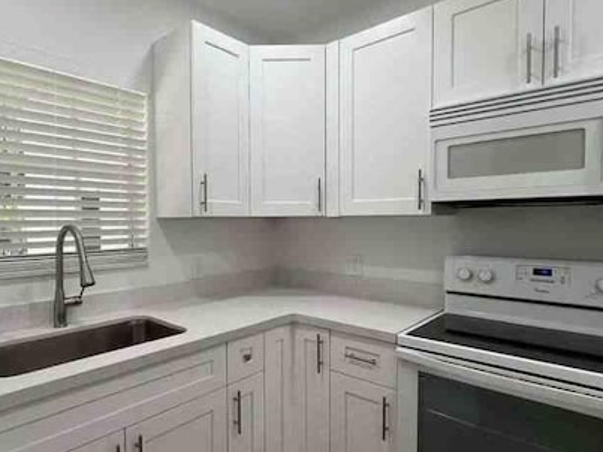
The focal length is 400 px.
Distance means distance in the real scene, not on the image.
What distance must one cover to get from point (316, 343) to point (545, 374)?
2.86 ft

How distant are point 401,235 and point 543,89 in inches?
38.1

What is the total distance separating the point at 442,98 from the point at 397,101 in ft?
0.68

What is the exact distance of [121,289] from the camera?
1.86 meters

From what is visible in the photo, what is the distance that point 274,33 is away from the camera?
2721mm

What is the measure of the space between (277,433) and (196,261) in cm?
101

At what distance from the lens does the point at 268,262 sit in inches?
111

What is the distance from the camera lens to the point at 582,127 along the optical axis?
5.07 feet

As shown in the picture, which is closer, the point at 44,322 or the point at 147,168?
the point at 44,322

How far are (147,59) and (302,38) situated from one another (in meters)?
1.16

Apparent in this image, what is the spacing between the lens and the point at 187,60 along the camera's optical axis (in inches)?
73.6

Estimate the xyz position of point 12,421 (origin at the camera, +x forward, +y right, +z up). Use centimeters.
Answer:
(96, -78, -53)

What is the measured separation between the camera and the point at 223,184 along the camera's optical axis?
6.65ft

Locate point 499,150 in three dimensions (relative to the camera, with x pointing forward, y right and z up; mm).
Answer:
(1704, 740, 291)

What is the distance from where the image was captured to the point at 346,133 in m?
2.15

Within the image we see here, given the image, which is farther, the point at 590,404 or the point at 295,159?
the point at 295,159

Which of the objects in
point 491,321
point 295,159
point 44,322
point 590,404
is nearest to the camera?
point 590,404

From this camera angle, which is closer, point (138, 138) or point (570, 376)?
point (570, 376)

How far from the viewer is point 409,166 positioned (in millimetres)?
1964

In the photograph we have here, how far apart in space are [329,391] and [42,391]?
124 cm

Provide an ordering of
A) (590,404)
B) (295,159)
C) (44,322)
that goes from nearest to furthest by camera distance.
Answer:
1. (590,404)
2. (44,322)
3. (295,159)

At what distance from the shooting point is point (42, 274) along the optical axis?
60.9 inches

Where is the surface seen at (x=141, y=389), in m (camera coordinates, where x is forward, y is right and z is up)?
(1.28, -0.55, -0.56)
